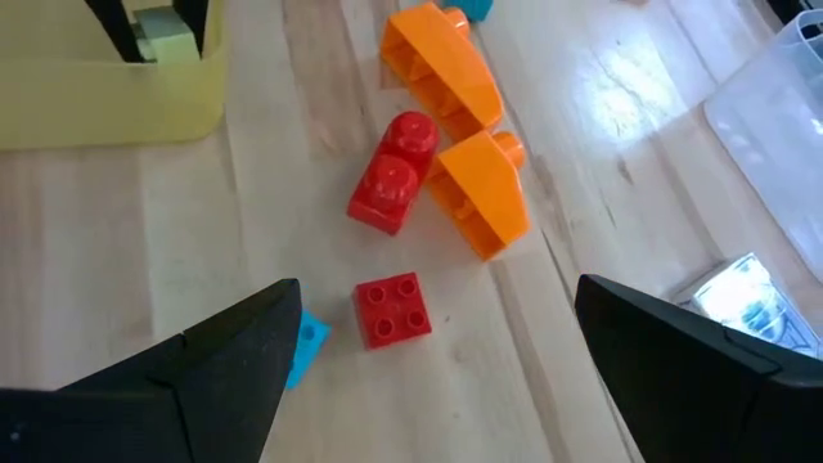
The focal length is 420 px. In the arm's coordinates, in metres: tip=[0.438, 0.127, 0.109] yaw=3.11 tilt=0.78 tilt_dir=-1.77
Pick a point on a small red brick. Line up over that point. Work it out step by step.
Small red brick: at (391, 310)
Where the gripper would land: (393, 356)
Offset right in the image ≈ -0.004 m
Offset up in the image ≈ 0.019 m
Image right, in the arm's axes = (cos(yaw), sin(yaw)) = (cos(3.11), sin(3.11)) = (-1.000, 0.032)
Image up, in the arm's axes = (-sin(yaw), cos(yaw)) = (-0.032, -1.000)
Move = offset right · image right + offset up · image up = -0.004 · (-1.000, 0.032) + 0.019 · (-0.032, -1.000) = (0.003, -0.019) m
Target = tip + move = (0.438, 0.127) + (0.003, -0.019) = (0.441, 0.108) m
Length of the move = √(0.003² + (-0.019)²) = 0.019 m
Lined up to begin with (within 0.02 m)? 0.019 < 0.02, so yes
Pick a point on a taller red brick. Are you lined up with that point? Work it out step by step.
Taller red brick: at (394, 174)
Where the gripper would land: (393, 356)
Offset right in the image ≈ -0.006 m
Offset up in the image ≈ 0.085 m
Image right, in the arm's axes = (cos(yaw), sin(yaw)) = (cos(3.11), sin(3.11)) = (-1.000, 0.032)
Image up, in the arm's axes = (-sin(yaw), cos(yaw)) = (-0.032, -1.000)
Move = offset right · image right + offset up · image up = -0.006 · (-1.000, 0.032) + 0.085 · (-0.032, -1.000) = (0.003, -0.085) m
Target = tip + move = (0.438, 0.127) + (0.003, -0.085) = (0.441, 0.042) m
Length of the move = √(0.003² + (-0.085)²) = 0.085 m
Lined up (within 0.02 m)? 0.085 ≥ 0.02, so no
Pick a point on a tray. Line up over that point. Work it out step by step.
Tray: at (104, 89)
Where the gripper would land: (393, 356)
Offset right in the image ≈ -0.136 m
Offset up in the image ≈ 0.102 m
Image right, in the arm's axes = (cos(yaw), sin(yaw)) = (cos(3.11), sin(3.11)) = (-1.000, 0.032)
Image up, in the arm's axes = (-sin(yaw), cos(yaw)) = (-0.032, -1.000)
Move = offset right · image right + offset up · image up = -0.136 · (-1.000, 0.032) + 0.102 · (-0.032, -1.000) = (0.133, -0.106) m
Target = tip + move = (0.438, 0.127) + (0.133, -0.106) = (0.571, 0.021) m
Length of the move = √(0.133² + (-0.106)²) = 0.170 m
Lined up to begin with (within 0.02 m)? 0.170 ≥ 0.02, so no
